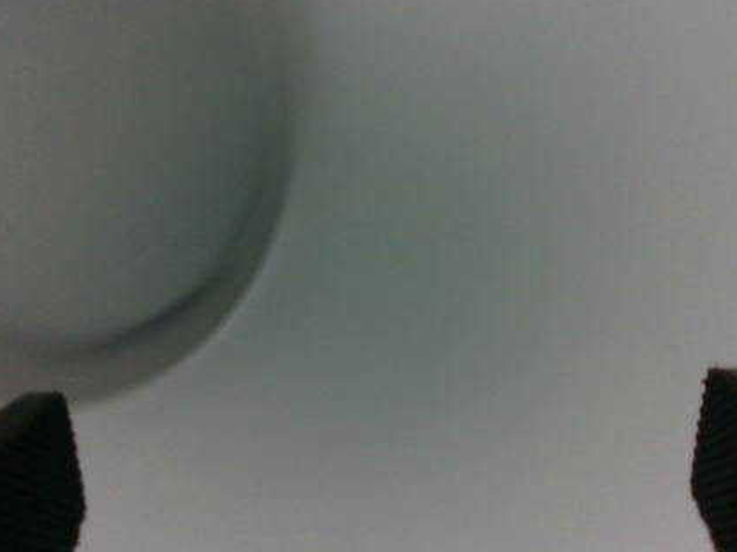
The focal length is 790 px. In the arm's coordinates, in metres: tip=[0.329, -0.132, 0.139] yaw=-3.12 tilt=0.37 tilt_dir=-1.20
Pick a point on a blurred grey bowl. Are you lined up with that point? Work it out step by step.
Blurred grey bowl: at (29, 166)
Where the gripper would land: (439, 347)
Error right in the picture ≈ -0.152 m
Error up in the picture ≈ 0.066 m
Picture right, in the arm's axes = (cos(yaw), sin(yaw)) = (cos(-3.12), sin(-3.12)) = (-1.000, -0.022)
Picture up, in the arm's axes = (-sin(yaw), cos(yaw)) = (0.022, -1.000)
Move = error right × picture right + error up × picture up = -0.152 × (-1.000, -0.022) + 0.066 × (0.022, -1.000) = (0.153, -0.063) m
Target = tip + move = (0.329, -0.132) + (0.153, -0.063) = (0.482, -0.195) m
Length of the move = √(0.153² + (-0.063)²) = 0.165 m
Lined up (within 0.02 m)? 0.165 ≥ 0.02, so no
